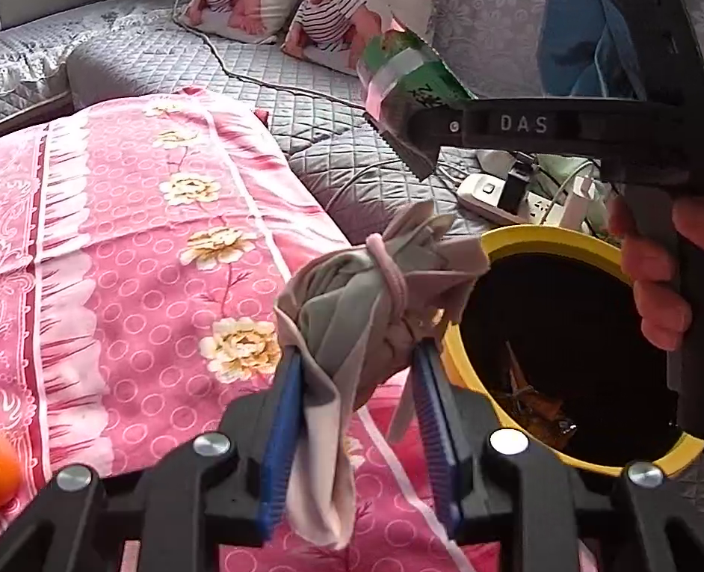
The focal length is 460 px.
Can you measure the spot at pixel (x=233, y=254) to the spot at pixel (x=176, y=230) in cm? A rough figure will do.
5 centimetres
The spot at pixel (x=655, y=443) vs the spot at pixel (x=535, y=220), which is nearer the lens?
the spot at pixel (x=655, y=443)
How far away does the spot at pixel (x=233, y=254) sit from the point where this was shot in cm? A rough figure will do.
32 centimetres
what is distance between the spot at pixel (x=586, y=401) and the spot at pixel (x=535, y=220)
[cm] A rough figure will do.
25 centimetres
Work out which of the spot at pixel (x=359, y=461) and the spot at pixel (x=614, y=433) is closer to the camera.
the spot at pixel (x=359, y=461)
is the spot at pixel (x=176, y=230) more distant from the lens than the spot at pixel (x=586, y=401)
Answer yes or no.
no
